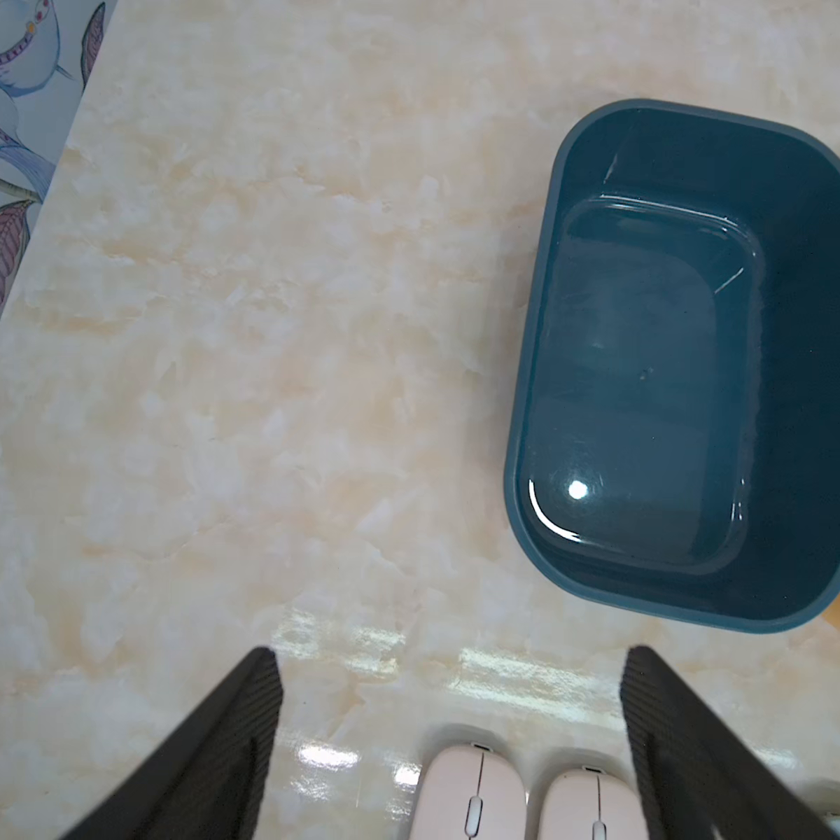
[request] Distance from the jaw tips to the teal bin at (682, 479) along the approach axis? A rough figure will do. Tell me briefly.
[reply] Around 17 centimetres to go.
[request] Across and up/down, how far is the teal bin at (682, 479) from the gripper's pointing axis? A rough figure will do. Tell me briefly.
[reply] Go 13 centimetres right and 7 centimetres down.
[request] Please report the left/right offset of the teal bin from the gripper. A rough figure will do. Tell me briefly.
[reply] Estimate: 13 centimetres right.
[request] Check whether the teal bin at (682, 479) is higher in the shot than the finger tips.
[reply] Yes.
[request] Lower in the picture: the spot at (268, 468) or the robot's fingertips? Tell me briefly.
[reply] In the picture, the robot's fingertips appear lower than the spot at (268, 468).
